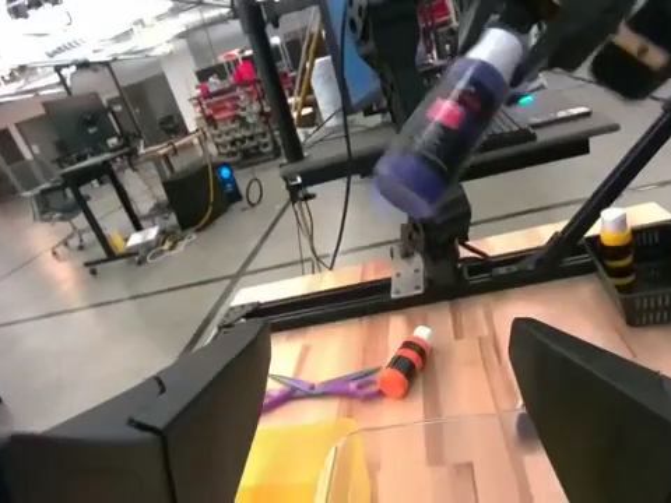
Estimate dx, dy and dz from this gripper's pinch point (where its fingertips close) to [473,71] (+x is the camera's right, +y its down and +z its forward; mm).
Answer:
(52, -106, 105)

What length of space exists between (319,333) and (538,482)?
380mm

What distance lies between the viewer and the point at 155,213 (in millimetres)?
5118

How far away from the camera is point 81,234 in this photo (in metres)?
5.49

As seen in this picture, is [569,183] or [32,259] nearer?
[569,183]

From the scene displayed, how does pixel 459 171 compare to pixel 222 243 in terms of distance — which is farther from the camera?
pixel 222 243

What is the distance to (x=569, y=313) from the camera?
0.55 m

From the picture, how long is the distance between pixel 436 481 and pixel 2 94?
6.56m

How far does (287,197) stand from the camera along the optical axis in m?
4.79

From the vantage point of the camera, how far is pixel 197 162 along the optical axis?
16.284 feet

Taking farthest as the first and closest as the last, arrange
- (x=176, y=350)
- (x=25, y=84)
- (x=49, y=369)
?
1. (x=25, y=84)
2. (x=49, y=369)
3. (x=176, y=350)

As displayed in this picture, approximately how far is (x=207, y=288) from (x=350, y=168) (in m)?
2.41

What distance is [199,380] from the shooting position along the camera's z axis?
73 millimetres

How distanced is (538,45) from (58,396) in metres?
3.00

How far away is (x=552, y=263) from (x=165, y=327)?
273.5 cm

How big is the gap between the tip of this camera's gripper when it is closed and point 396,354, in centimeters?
44.6

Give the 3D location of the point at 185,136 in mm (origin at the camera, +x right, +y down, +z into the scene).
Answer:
(-1764, -1357, 5393)

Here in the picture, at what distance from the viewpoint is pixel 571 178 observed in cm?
310.6

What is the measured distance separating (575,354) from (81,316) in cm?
401.0

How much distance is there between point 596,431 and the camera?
0.07 metres

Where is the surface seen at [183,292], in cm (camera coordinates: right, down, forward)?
(-111.3, 30.4, 336.6)

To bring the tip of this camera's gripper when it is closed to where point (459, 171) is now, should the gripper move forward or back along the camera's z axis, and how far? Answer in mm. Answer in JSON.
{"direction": "forward", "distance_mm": 100}

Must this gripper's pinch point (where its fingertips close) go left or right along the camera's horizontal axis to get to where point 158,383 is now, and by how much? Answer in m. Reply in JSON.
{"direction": "left", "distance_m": 0.042}

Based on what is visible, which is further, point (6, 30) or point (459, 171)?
point (6, 30)

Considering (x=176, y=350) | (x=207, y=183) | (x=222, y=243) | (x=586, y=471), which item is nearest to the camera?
(x=586, y=471)

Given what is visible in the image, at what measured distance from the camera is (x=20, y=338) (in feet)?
11.43

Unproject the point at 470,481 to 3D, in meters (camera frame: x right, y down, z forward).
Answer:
(0.121, 0.205, 0.396)
